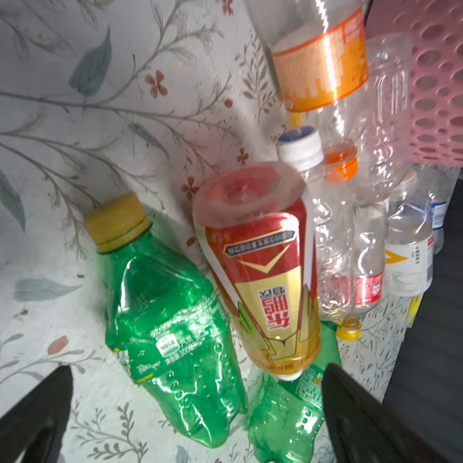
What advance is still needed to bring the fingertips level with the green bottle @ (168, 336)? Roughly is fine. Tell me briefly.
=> 4 cm.
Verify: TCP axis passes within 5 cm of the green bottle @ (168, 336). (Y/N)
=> Y.
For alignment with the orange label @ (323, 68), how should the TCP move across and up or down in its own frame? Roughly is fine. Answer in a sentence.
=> Go 9 cm to the right and 10 cm up.
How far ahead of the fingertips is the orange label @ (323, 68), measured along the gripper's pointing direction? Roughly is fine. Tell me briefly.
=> 13 cm from the fingertips.
